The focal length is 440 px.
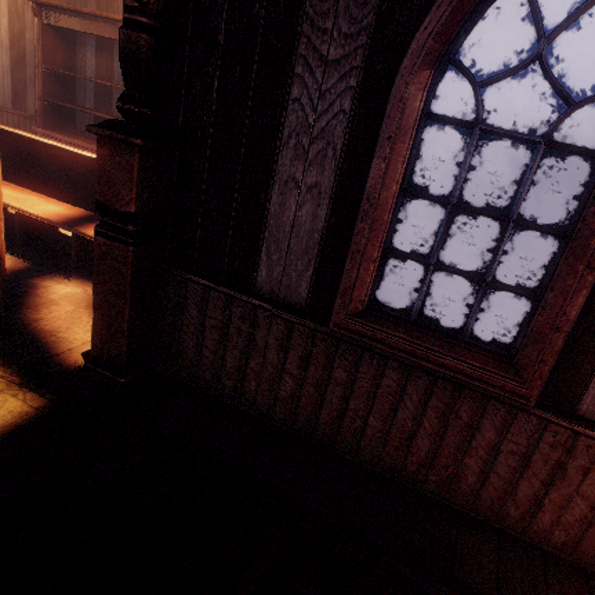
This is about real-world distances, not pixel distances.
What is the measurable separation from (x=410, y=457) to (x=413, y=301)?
21.9 ft

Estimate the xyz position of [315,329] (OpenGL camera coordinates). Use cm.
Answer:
(12, -21, -273)

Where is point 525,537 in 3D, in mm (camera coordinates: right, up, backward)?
(1367, -1438, -2496)

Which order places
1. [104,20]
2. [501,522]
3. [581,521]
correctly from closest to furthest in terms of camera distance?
1. [581,521]
2. [501,522]
3. [104,20]

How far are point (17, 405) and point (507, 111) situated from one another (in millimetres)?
86616

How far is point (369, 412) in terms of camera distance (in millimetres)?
2724

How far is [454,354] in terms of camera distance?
237 cm

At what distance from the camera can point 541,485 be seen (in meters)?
2.38

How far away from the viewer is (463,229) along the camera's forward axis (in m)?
19.8

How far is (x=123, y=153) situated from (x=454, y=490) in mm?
2739

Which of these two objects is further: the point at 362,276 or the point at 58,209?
the point at 58,209

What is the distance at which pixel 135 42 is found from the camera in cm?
235

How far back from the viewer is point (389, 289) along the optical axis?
924 cm

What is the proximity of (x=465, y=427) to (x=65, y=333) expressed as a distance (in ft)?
10.1

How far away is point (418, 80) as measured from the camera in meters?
2.12

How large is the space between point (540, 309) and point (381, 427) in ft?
3.83

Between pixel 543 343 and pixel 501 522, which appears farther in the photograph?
pixel 501 522

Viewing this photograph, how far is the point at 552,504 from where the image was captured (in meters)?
2.38

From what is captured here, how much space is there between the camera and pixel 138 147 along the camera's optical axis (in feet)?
8.00

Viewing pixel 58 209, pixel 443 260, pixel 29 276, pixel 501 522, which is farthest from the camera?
pixel 443 260

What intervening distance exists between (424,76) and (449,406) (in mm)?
1749

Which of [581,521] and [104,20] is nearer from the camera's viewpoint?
[581,521]

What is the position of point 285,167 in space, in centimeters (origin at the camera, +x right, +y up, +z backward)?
(-6, 74, -259)
